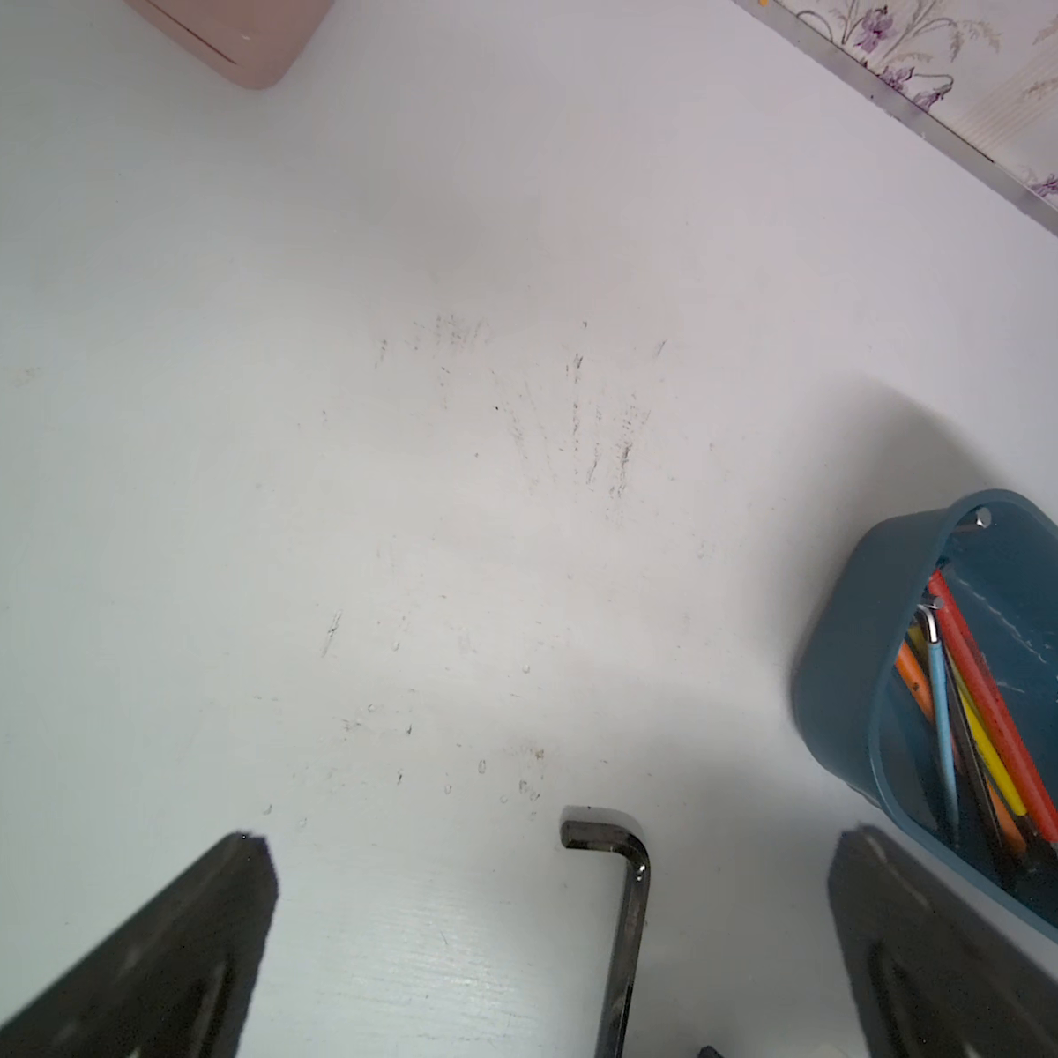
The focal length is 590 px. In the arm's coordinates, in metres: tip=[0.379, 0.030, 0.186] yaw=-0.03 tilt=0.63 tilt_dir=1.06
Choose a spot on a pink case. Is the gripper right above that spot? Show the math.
Pink case: pixel (245, 38)
Where the gripper would land: (427, 672)
Gap right in the image ≈ -0.077 m
Gap up in the image ≈ 0.236 m
Image right, in the arm's axes = (cos(yaw), sin(yaw)) = (cos(-0.03), sin(-0.03)) = (1.000, -0.030)
Image up, in the arm's axes = (-sin(yaw), cos(yaw)) = (0.030, 1.000)
Move = gap right × image right + gap up × image up = -0.077 × (1.000, -0.030) + 0.236 × (0.030, 1.000) = (-0.070, 0.238) m
New position = tip + move = (0.379, 0.030) + (-0.070, 0.238) = (0.309, 0.268) m
Length of the move = √((-0.070)² + 0.238²) = 0.248 m
Lined up (within 0.02 m)? 0.248 ≥ 0.02, so no
